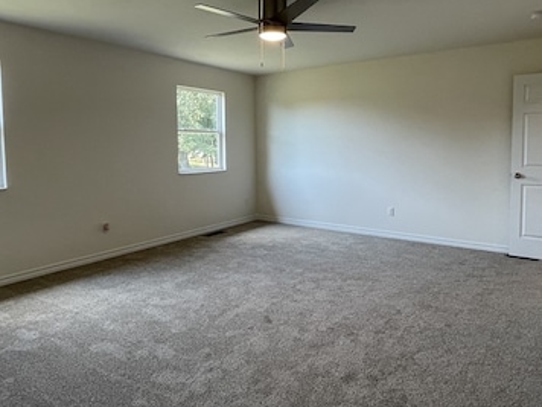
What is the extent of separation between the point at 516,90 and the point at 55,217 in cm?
505

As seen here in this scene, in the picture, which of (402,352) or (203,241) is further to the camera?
(203,241)

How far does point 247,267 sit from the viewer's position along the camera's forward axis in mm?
4362

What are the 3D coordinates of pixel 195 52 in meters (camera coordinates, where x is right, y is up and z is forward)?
(-0.91, 1.86, 4.90)

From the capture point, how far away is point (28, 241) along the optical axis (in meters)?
4.14

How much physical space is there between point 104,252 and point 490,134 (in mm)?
4631

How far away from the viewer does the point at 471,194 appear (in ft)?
15.7

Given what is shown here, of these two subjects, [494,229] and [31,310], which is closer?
[31,310]

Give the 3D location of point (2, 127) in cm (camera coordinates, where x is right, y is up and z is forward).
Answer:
(-244, 72, 382)

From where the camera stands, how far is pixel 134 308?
3.39m

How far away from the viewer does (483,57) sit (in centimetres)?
449

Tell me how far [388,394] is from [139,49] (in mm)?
4402

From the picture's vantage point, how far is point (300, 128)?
616cm

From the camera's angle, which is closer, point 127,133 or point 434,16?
point 434,16

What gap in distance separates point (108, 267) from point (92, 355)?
1916 mm

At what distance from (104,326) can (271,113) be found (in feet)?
13.9

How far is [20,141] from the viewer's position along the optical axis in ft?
13.0

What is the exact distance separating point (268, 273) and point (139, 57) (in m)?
2.99

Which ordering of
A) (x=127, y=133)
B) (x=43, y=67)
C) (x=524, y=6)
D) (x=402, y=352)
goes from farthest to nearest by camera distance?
(x=127, y=133) → (x=43, y=67) → (x=524, y=6) → (x=402, y=352)

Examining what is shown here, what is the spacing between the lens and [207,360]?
8.49ft

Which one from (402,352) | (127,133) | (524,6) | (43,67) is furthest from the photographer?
(127,133)

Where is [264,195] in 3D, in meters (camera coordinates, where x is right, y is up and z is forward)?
(-0.09, 0.16, 6.80)

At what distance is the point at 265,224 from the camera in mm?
6461
